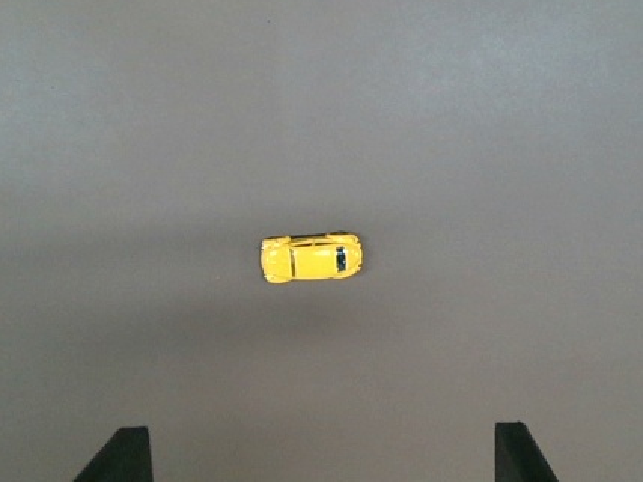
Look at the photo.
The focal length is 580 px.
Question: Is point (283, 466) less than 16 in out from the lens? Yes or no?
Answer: No.

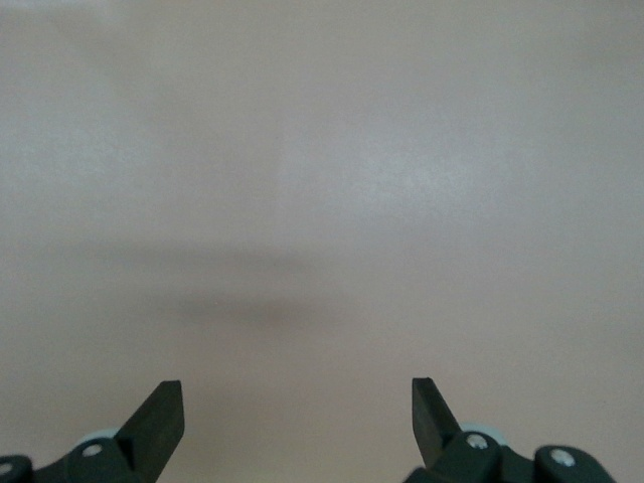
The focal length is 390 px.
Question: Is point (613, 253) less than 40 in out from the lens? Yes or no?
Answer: Yes.

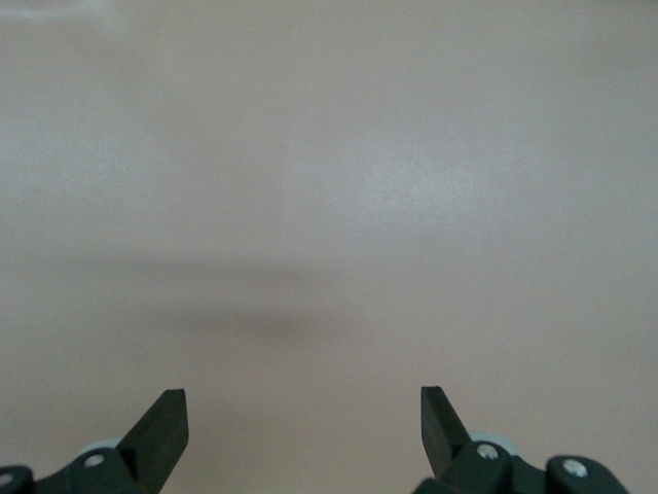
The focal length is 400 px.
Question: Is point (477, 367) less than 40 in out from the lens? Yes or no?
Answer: Yes.

